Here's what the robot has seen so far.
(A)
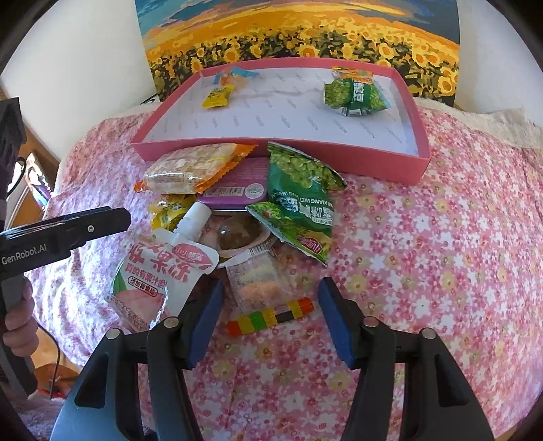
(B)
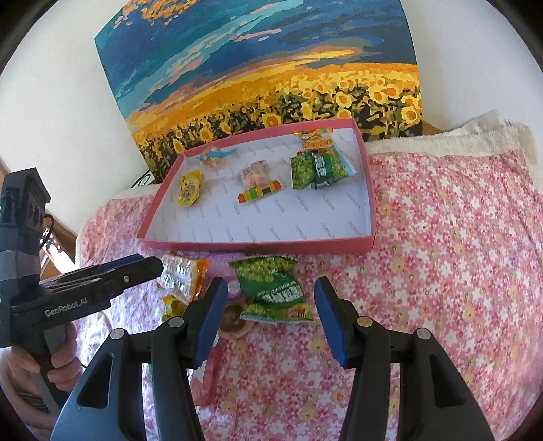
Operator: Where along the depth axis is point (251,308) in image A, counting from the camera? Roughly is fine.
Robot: 110 mm
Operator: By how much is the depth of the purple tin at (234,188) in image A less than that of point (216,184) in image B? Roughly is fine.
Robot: 143 mm
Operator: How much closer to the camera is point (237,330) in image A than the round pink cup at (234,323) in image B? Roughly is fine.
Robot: 64 mm
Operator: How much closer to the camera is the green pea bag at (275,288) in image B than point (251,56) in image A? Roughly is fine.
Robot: 61 mm
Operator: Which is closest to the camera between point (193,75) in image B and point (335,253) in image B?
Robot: point (335,253) in image B
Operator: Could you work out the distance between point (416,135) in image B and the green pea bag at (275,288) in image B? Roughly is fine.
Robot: 279 mm
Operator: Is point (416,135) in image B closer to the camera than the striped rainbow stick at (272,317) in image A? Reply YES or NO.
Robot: NO
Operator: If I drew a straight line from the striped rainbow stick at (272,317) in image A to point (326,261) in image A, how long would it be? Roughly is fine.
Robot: 47 mm
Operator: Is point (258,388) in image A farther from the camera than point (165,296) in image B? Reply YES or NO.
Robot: NO
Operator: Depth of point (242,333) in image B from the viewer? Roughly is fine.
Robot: 167 mm
